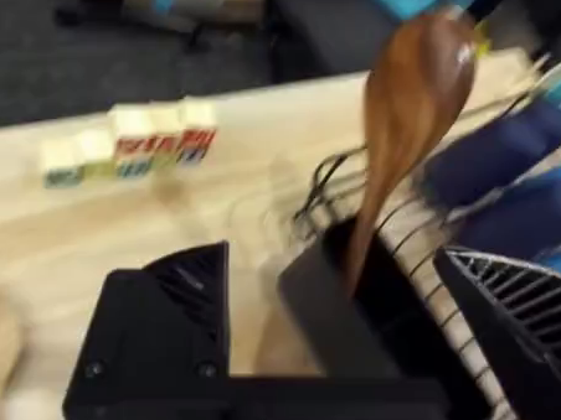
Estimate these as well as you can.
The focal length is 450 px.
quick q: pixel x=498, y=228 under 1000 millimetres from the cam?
yes

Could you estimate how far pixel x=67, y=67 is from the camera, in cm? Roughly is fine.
143

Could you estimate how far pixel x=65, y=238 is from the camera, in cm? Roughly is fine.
36

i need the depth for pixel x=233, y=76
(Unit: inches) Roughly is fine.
68

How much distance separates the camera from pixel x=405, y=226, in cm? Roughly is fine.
53

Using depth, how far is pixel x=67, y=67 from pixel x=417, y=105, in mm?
1452

